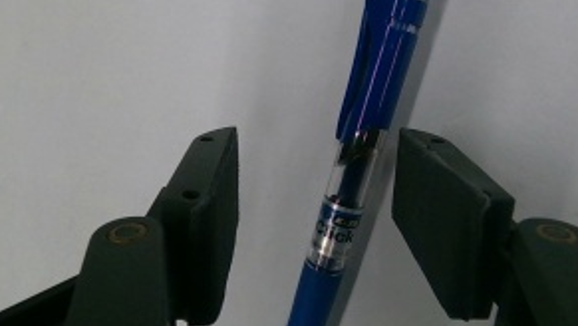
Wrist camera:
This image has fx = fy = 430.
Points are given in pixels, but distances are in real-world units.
Distance between pixel <22, 52> and pixel <559, 247> please

About 8.9in.

What distance separates the blue pen located at <356, 167> from the camera?

About 4.7in.

depth of pixel <12, 291>

About 9.0in.

I'd like the distance from the camera to pixel <443, 209>.

About 3.3in.

Of pixel <559, 247> and pixel <344, 301>, which is a longer way from the camera?

Pixel <344, 301>.

Pixel <443, 110> closer than pixel <62, 138>?

Yes.

Estimate depth: pixel <22, 52>.

About 8.0in.

how far the blue pen located at <356, 167> from pixel <443, 209>

About 1.5in.

